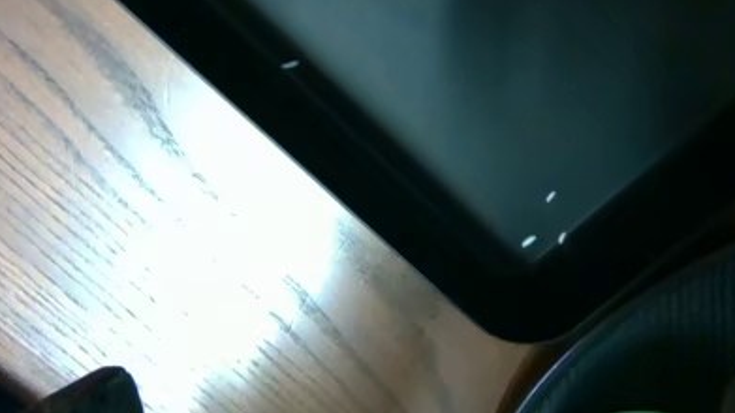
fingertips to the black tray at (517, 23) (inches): 6.5
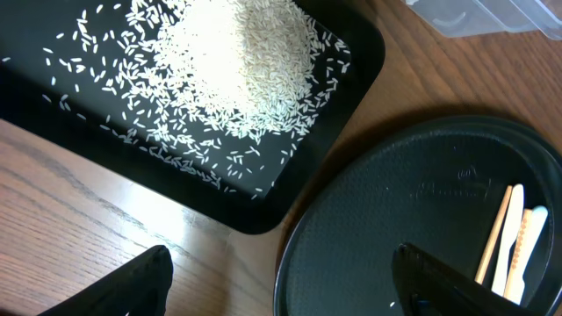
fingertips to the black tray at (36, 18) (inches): 9.6
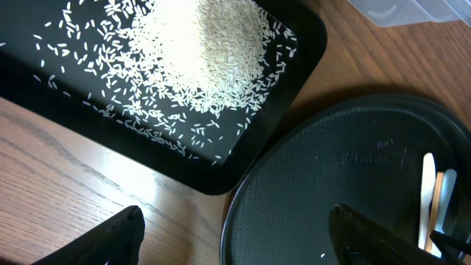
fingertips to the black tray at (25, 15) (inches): 9.5
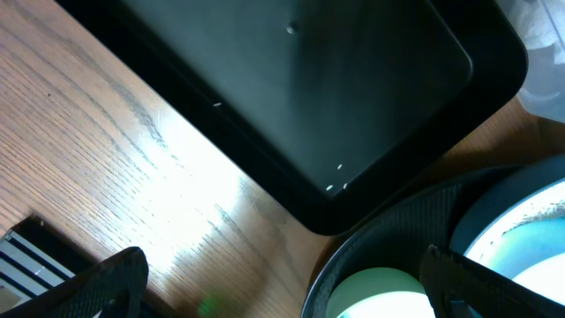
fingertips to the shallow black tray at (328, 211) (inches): 6.4
